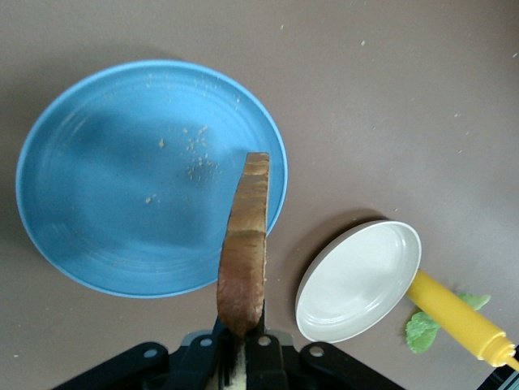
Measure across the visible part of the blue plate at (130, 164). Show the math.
True span: about 19.3 cm
Edge pixels: (53, 265), (246, 89)
Apparent span = sqrt((246 - 53)^2 + (265 - 89)^2) = 261 px
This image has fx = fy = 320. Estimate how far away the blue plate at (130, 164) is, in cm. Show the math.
Depth = focal length * true span / apparent span = 320 * 19.3 / 261 = 23.7 cm
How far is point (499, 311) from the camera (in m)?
0.767
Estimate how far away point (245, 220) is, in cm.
14.5
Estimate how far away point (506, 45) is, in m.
0.361
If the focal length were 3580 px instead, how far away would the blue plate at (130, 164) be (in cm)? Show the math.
Depth = focal length * true span / apparent span = 3580 * 19.3 / 261 = 264.7 cm
